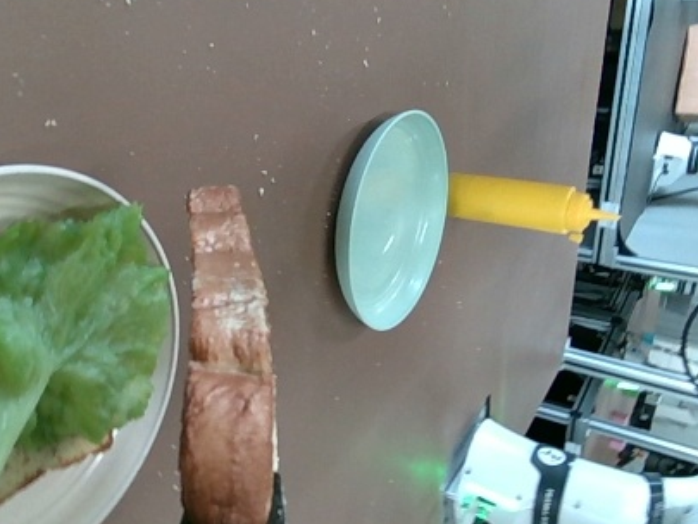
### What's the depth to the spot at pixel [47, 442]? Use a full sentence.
The distance between the lens and the spot at pixel [47, 442] is 30.1cm.

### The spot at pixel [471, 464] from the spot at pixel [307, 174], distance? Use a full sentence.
The Euclidean distance from the spot at pixel [471, 464] to the spot at pixel [307, 174] measures 66.2cm.

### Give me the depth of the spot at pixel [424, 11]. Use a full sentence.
The camera is separated from the spot at pixel [424, 11] by 62.3cm.

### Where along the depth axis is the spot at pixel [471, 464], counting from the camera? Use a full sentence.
The z-distance from the camera to the spot at pixel [471, 464] is 100.9cm.

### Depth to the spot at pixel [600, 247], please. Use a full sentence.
The z-distance from the camera to the spot at pixel [600, 247] is 223.3cm.

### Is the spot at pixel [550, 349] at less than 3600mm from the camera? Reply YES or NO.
YES.

